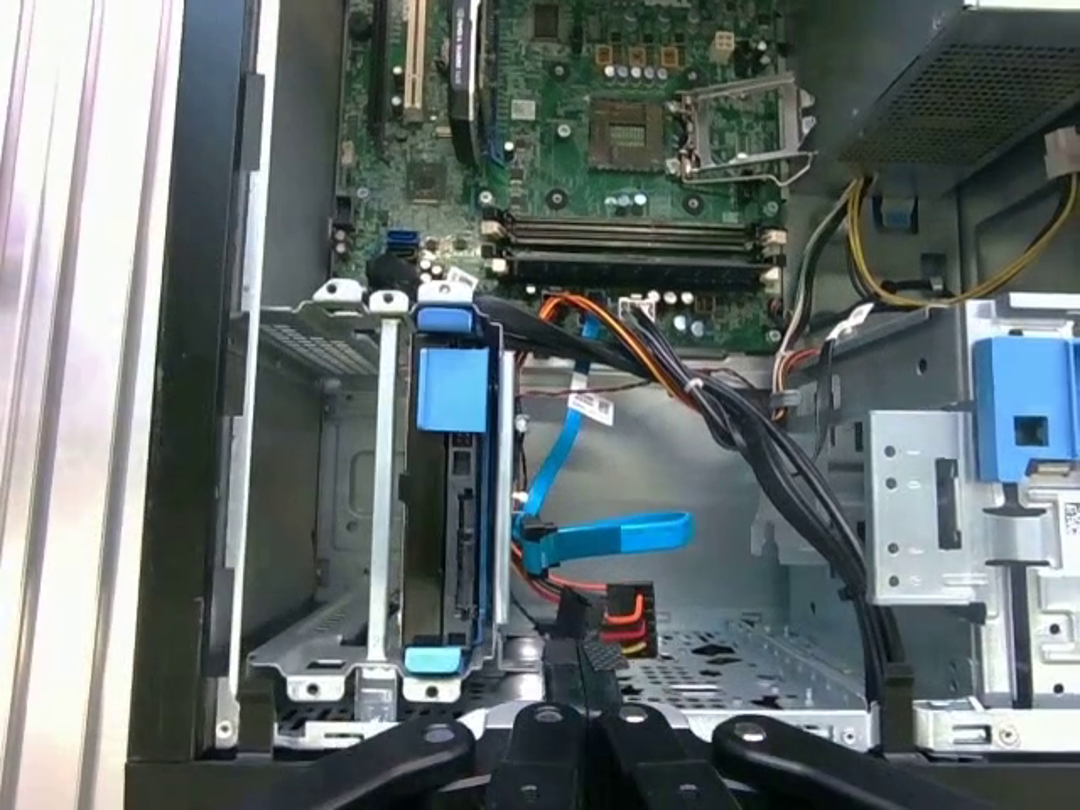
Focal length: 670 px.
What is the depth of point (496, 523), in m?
0.219
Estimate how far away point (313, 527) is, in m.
0.348
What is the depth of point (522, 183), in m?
0.369
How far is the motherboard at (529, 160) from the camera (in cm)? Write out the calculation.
Real size ≈ 24.0 cm
Endpoints: (339, 146), (781, 179)
Size in the image = √((781 - 339)² + (179 - 146)²) = 443 px
Depth = focal length · real size / size in the image = 670 · 24.0 / 443 = 36.3 cm
